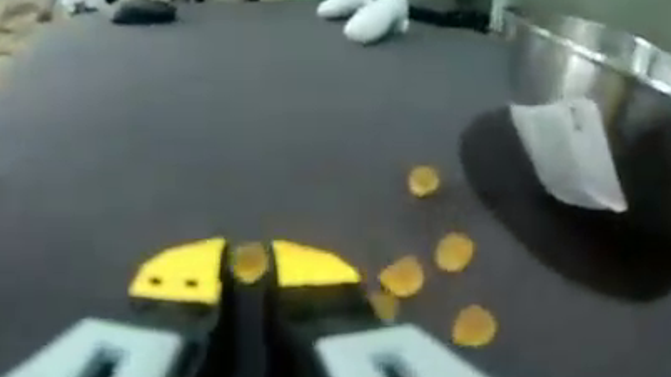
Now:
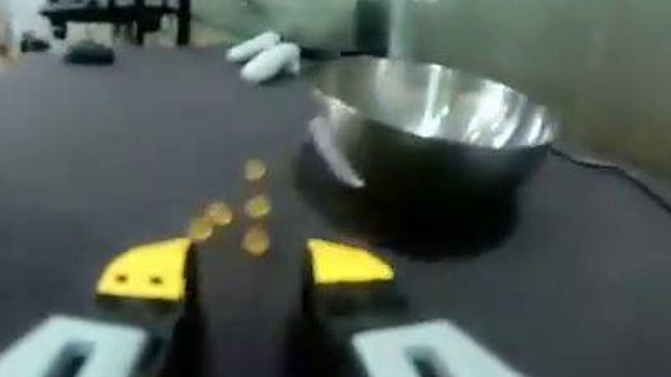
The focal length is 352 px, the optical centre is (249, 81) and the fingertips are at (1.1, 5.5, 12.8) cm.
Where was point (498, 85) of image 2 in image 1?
out of view
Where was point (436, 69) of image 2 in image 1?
[627, 36]
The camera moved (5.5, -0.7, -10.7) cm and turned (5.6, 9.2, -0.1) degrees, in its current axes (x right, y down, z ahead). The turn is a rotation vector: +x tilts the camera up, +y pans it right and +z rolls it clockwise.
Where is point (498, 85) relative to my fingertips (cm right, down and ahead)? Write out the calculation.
In image 1: out of view, so can't triangulate
Estimated depth ~ 25.9 cm
Right of the camera ~ 22.4 cm
Down from the camera ~ 0.4 cm
Offset = (right, down, depth) - fingertips = (22.4, 0.4, 25.9) - (1.1, 5.5, 12.8) = (21.3, -5.1, 13.1) cm
Between the fingers? no
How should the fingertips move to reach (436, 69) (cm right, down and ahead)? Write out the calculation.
In image 1: (627, 36)
Lens distortion: too large to triangulate
Estimated depth ~ 30.4 cm
Right of the camera ~ 18.0 cm
Down from the camera ~ -1.2 cm
Offset = (right, down, depth) - fingertips = (18.0, -1.2, 30.4) - (1.1, 5.5, 12.8) = (16.9, -6.7, 17.6) cm
Between the fingers? no
